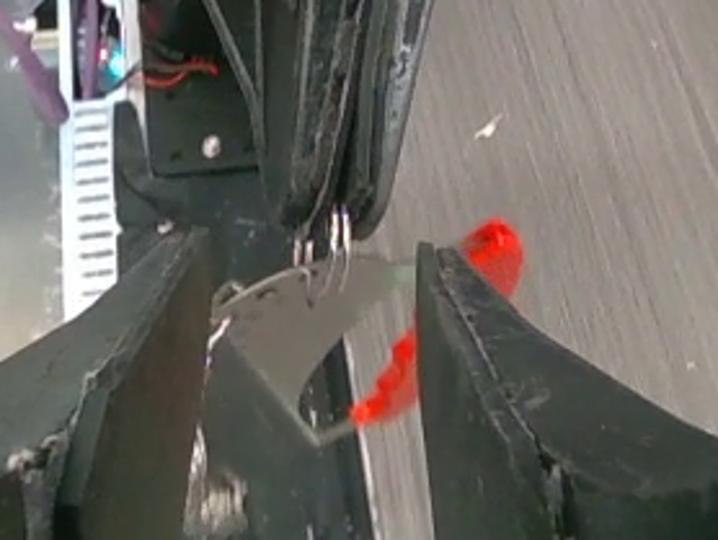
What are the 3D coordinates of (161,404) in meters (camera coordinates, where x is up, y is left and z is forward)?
(-0.014, 0.021, 0.109)

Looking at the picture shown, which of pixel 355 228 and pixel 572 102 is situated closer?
pixel 355 228

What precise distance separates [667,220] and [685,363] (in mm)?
81

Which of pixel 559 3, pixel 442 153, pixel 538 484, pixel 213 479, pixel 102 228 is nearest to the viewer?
pixel 538 484

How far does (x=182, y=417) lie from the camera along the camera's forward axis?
4.90 inches

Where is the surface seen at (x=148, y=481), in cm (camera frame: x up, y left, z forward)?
(-2.1, 2.1, 10.4)

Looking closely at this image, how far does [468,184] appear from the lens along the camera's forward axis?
0.56m

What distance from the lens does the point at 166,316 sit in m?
0.11

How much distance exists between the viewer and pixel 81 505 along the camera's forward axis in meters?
0.07

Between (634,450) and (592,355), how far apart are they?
0.47 m

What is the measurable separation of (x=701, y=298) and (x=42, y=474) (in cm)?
52.1

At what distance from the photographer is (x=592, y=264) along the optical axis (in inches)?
21.64

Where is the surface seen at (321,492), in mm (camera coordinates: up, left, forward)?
(-103, 18, 492)

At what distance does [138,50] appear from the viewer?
579mm

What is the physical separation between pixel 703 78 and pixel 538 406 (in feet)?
1.85

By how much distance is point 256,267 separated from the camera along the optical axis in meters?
0.53

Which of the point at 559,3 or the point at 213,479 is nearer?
the point at 213,479

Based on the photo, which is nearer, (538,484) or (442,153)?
(538,484)

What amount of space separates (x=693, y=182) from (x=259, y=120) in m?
0.44

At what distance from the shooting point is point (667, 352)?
1.751 feet

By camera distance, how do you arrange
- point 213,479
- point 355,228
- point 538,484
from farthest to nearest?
point 213,479
point 355,228
point 538,484

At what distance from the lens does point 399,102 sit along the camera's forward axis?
17.4 centimetres
